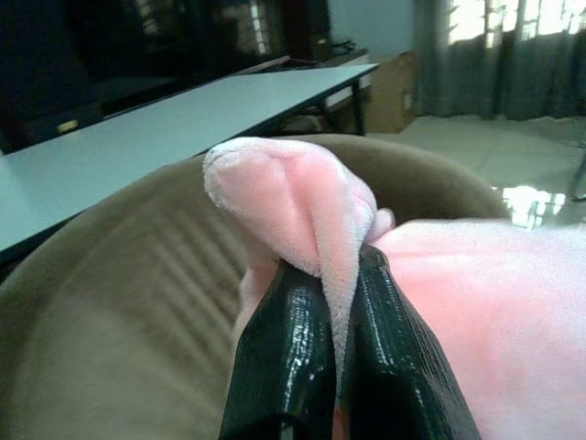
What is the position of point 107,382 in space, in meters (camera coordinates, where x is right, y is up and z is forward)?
(-0.188, -0.163, 0.375)

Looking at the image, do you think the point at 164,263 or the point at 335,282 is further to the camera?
the point at 164,263

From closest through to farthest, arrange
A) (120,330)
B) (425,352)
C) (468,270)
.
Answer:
(425,352) → (468,270) → (120,330)

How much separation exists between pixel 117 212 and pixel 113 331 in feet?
0.56

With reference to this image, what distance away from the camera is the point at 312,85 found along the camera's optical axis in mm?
1075

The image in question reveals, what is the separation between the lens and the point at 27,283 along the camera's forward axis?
1.371 ft

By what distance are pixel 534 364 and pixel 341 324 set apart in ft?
0.18

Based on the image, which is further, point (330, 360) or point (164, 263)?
point (164, 263)

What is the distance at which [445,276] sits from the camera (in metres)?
0.11

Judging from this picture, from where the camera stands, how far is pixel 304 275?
0.235 ft

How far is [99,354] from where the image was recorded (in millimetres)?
391

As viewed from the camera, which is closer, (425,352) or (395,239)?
(425,352)

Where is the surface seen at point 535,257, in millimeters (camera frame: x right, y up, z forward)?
(72, -11, 111)

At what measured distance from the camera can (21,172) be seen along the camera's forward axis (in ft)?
2.74

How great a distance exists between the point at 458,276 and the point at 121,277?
1.447 feet

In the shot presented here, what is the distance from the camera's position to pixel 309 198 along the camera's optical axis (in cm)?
7.7

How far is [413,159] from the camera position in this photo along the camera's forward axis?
0.68 metres

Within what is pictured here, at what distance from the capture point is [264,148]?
8.3cm

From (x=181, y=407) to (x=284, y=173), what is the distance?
0.44m

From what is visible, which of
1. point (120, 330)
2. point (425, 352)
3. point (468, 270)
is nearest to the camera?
point (425, 352)

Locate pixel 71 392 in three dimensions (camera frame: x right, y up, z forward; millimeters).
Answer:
(-206, -159, 346)

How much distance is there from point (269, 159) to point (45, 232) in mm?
570

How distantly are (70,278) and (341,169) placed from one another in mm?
445
